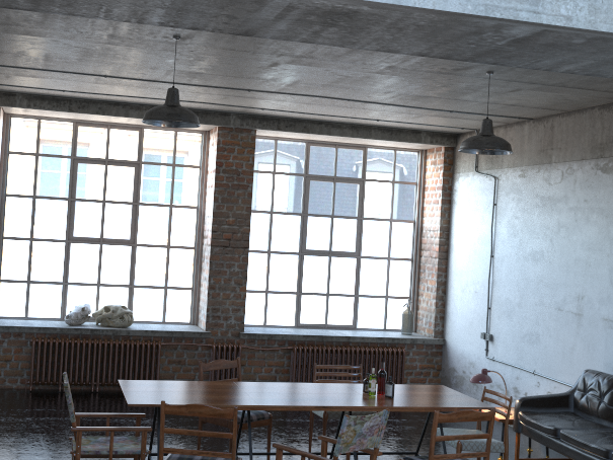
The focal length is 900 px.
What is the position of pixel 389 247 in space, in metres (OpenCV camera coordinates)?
(1.30, 0.28, 14.08)

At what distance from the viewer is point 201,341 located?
41.1ft

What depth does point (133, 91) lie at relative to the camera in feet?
36.1

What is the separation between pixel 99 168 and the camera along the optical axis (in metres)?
12.9

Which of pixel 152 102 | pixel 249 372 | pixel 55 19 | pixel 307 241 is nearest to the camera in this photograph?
pixel 55 19

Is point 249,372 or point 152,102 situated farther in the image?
point 249,372

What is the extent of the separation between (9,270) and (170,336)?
249 centimetres

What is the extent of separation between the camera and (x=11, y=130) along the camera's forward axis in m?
12.5

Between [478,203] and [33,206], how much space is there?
247 inches

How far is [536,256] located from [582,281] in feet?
3.38

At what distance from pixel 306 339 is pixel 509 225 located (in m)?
3.28

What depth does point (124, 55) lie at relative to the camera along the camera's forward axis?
8613 millimetres

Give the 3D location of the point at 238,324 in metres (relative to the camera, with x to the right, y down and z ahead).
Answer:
(-0.96, 1.33, 12.67)

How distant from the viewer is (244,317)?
12.7 metres

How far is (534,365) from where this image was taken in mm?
11009

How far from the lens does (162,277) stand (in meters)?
13.1

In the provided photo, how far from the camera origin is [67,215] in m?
12.7

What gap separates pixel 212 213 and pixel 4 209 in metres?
2.91

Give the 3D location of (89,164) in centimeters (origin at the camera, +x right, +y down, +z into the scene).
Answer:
(-312, -94, 1283)

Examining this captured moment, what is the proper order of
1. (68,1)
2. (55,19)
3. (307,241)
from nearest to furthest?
(68,1) < (55,19) < (307,241)

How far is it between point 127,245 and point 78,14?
828 cm

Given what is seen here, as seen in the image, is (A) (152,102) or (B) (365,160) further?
(B) (365,160)
